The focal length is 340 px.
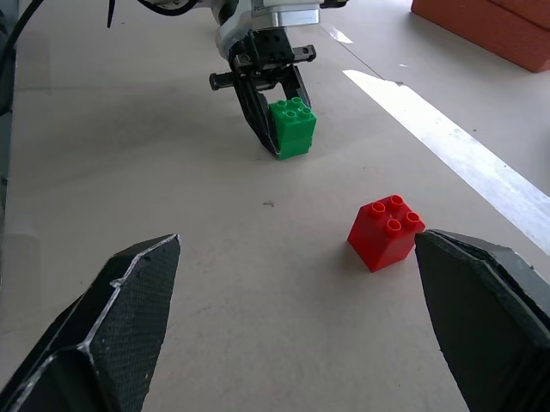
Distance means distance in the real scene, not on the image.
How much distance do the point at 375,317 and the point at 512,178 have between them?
0.650 feet

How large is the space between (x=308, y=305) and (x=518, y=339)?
0.496ft

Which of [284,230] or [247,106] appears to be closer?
[284,230]

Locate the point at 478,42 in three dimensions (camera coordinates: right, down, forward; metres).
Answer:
(0.293, -0.234, 0.474)

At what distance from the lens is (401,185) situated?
279 mm

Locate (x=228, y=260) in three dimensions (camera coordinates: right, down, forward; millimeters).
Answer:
(-28, 35, 222)

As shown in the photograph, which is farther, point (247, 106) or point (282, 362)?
point (247, 106)

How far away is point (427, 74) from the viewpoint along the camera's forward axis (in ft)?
1.345

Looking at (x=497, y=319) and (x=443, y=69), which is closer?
(x=497, y=319)

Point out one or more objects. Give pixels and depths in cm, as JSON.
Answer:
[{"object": "red cube", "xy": [386, 230], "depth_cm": 20.3}]

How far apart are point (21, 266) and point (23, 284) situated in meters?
0.014

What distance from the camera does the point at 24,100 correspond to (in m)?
0.323

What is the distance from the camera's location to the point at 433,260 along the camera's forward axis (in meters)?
0.089

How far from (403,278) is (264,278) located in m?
0.091

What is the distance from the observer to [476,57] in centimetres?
45.2

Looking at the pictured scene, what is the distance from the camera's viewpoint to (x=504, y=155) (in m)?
0.313

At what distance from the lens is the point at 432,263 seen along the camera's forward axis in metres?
0.089

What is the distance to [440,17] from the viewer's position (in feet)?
1.671
